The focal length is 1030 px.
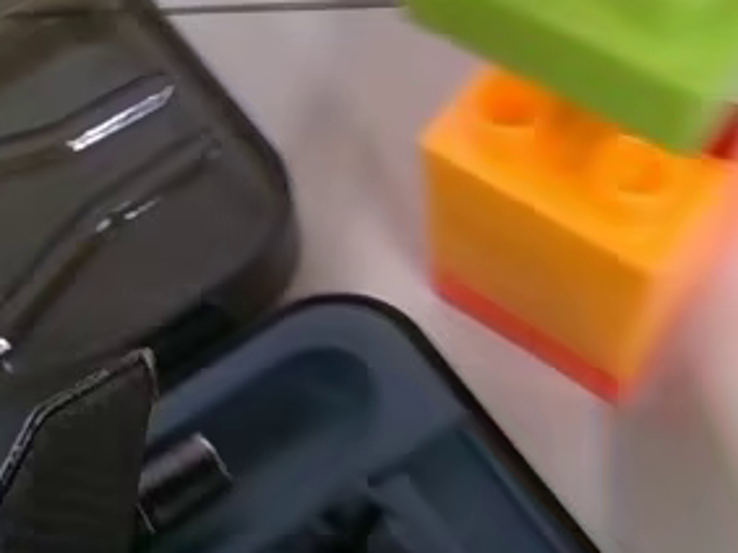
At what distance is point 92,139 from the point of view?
0.167 m

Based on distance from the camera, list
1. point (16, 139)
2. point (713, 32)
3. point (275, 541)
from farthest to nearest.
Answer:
point (16, 139)
point (275, 541)
point (713, 32)

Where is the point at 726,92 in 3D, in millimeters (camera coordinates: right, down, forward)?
(33, -17, 95)

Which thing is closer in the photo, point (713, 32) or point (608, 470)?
point (713, 32)

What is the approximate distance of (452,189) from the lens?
131 millimetres

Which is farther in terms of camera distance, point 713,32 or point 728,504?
point 728,504

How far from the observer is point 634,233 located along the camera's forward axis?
11.8cm

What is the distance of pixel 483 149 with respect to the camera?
126 mm

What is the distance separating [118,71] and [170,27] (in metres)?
0.011

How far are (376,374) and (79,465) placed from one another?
0.061 m

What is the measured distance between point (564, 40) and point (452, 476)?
5.6 centimetres

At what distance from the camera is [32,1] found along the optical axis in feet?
0.599

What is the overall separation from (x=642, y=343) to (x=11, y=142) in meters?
0.105

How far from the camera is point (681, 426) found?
0.143m

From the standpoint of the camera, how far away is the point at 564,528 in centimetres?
12.3

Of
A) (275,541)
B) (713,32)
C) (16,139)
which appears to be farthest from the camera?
(16,139)

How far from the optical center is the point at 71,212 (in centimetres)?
16.0

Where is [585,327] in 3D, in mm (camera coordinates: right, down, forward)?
(29, 7, 136)

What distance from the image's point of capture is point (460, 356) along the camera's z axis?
15.1 cm

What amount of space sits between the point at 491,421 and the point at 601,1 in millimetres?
55

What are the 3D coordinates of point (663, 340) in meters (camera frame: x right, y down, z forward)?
(0.043, 0.009, 0.150)

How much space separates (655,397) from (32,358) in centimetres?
9.0
